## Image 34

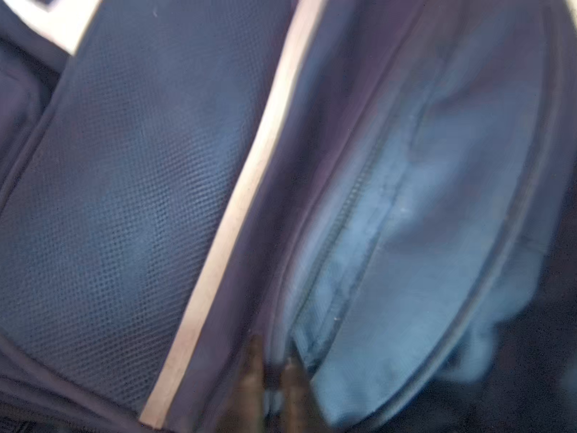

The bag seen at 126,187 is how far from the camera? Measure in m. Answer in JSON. {"result_m": 0.094}
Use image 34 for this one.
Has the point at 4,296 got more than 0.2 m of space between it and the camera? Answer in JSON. {"result": false}
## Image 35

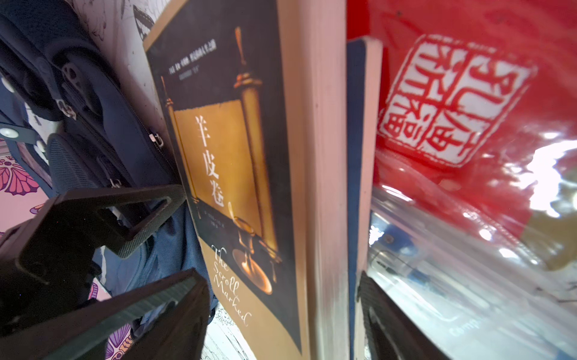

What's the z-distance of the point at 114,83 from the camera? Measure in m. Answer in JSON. {"result_m": 0.182}
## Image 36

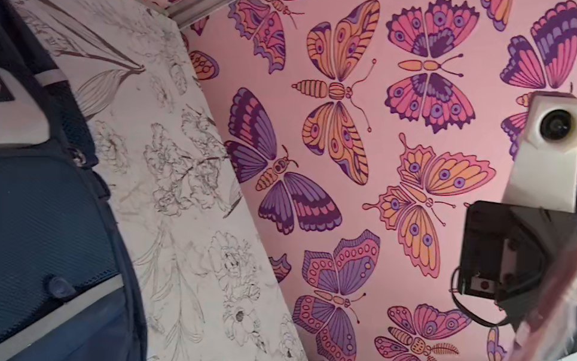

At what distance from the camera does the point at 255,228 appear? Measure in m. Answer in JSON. {"result_m": 0.804}
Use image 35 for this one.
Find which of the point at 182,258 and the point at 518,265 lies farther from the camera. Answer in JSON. {"result": "point at 182,258"}
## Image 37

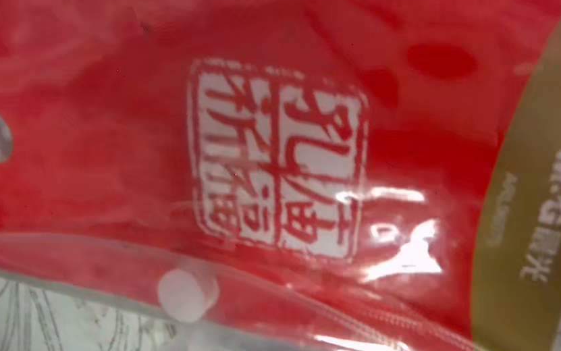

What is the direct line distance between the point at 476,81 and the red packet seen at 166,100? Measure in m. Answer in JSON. {"result_m": 0.061}
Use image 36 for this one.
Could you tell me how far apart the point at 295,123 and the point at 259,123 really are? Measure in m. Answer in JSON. {"result_m": 0.077}
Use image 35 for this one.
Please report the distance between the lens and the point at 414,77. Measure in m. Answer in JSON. {"result_m": 0.076}
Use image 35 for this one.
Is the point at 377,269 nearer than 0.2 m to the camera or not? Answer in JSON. {"result": true}
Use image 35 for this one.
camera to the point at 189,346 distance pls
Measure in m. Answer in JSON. {"result_m": 0.080}
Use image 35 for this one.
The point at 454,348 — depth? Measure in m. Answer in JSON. {"result_m": 0.110}
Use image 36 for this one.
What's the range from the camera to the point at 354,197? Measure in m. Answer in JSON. {"result_m": 0.808}
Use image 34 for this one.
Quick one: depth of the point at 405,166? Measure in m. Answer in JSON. {"result_m": 0.072}
